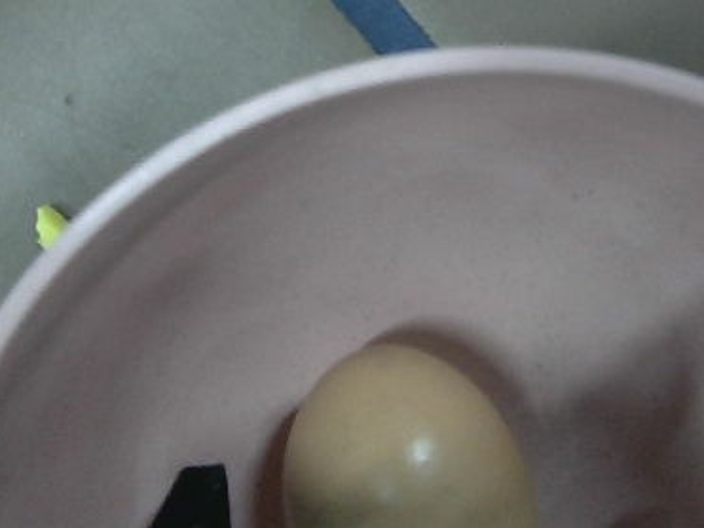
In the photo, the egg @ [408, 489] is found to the left of the gripper.
